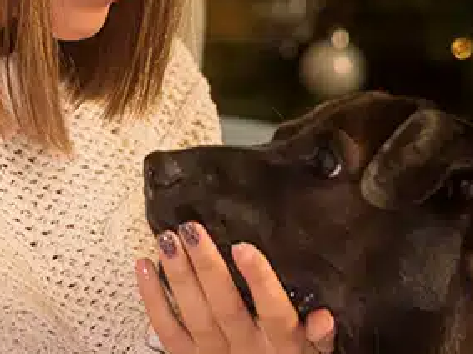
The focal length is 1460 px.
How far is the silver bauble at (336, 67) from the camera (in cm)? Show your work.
Opposite edges: (303, 85), (360, 51)
Physical span ≈ 14.0 cm
Apparent span = √((360 − 303)² + (85 − 51)²) = 66 px
Depth = focal length × physical span / apparent span = 1460 × 14.0 / 66 = 309.7 cm
